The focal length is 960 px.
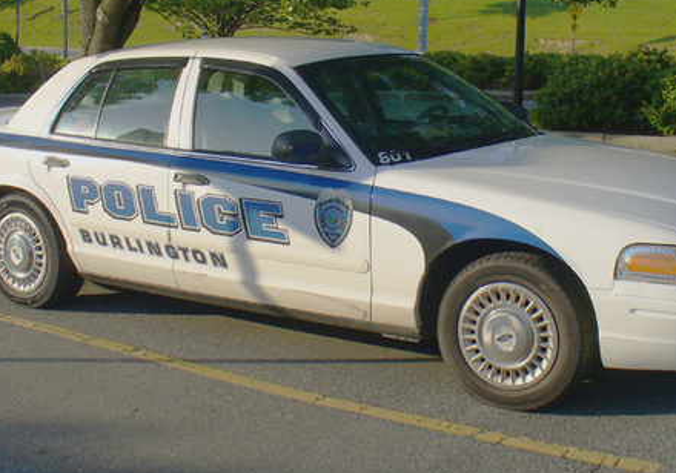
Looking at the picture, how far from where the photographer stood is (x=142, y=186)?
556cm

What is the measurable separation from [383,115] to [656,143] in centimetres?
901

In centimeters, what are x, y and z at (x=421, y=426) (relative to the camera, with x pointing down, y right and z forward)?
(87, 38, 441)

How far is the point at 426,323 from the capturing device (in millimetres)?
4821

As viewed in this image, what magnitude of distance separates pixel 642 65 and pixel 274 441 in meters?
11.6

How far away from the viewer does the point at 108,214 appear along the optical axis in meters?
5.77

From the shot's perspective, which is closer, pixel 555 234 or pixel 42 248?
pixel 555 234

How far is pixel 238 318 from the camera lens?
610cm

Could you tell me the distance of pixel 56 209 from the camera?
19.8 ft

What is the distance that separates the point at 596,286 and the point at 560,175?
71 cm

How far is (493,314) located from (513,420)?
50cm

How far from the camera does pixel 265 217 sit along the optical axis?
5.11 meters

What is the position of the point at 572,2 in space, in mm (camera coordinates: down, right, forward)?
(-5181, 5180, 21028)

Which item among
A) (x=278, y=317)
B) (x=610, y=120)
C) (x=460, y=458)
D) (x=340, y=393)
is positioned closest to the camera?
(x=460, y=458)

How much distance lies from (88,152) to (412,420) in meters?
2.68

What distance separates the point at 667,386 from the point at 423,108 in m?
2.02

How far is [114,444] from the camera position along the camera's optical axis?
4.29 m

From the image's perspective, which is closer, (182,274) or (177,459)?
(177,459)

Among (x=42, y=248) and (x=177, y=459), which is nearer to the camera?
(x=177, y=459)

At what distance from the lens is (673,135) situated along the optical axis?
13618mm

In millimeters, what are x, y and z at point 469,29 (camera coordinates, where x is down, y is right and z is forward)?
(-10066, 6397, 46518)

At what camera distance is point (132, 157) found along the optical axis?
5.63 m

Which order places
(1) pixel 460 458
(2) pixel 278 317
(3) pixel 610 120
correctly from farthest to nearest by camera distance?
(3) pixel 610 120 → (2) pixel 278 317 → (1) pixel 460 458
